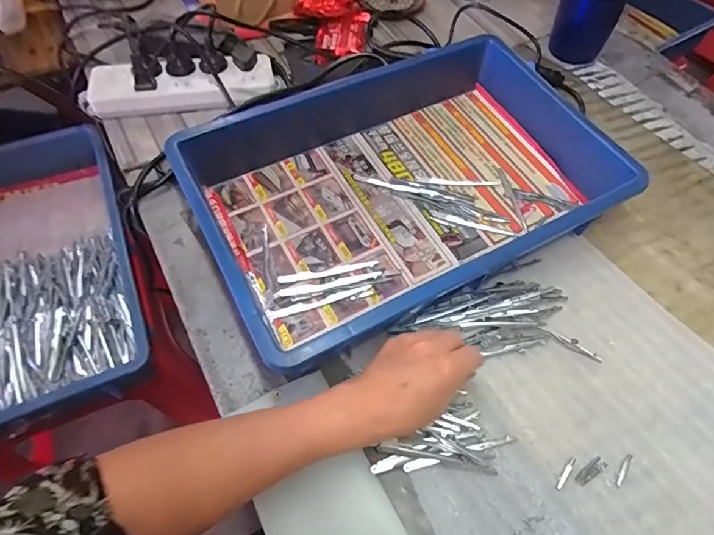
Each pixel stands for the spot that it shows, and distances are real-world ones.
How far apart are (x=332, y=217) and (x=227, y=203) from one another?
0.412 ft

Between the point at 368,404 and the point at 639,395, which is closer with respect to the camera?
the point at 368,404

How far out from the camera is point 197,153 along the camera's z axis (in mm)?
499

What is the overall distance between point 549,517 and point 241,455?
0.256 meters

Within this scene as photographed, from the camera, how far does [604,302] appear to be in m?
0.467

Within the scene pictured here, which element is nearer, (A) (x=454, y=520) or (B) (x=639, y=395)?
(A) (x=454, y=520)

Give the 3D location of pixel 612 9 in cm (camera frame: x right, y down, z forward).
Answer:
(38.3, -38.7, 64.4)

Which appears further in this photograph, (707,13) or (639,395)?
(707,13)

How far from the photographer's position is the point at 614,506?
14.32 inches

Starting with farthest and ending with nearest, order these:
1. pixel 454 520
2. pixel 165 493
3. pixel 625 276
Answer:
pixel 625 276, pixel 454 520, pixel 165 493

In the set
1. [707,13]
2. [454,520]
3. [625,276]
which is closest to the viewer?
[454,520]

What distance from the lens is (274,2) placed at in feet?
2.444

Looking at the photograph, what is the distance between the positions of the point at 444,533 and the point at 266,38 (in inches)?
29.77

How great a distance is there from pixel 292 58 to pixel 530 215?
17.80 inches

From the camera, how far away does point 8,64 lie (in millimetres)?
863

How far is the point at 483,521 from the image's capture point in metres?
0.358

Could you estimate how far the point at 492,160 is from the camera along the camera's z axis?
1.871 feet

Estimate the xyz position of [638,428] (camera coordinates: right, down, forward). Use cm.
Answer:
(26.1, 14.9, 39.6)

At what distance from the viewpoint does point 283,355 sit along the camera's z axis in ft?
1.161

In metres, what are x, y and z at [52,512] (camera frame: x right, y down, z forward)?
(-0.168, 0.136, 0.260)

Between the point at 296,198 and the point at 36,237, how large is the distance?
462 millimetres

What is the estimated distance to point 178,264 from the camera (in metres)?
0.499

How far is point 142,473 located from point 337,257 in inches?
10.57
